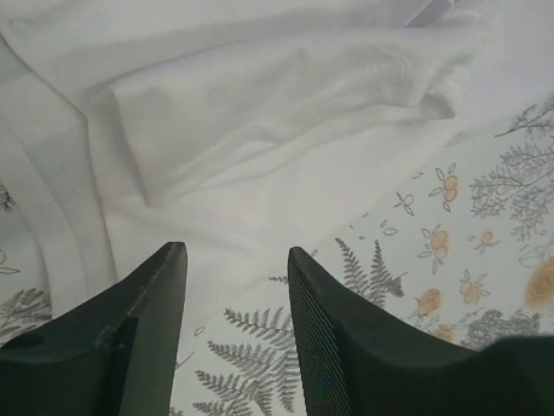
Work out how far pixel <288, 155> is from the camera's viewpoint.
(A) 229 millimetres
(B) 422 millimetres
A
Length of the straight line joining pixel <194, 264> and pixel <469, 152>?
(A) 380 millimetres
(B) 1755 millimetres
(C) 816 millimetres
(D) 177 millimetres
D
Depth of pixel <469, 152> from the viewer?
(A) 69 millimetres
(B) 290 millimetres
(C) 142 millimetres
B
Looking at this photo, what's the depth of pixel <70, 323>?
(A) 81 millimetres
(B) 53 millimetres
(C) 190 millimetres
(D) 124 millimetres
A
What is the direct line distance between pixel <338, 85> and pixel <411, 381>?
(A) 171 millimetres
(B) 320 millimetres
A
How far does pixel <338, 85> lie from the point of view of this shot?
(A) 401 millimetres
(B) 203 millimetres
B
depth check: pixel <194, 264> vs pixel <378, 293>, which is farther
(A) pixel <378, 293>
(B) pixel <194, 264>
A
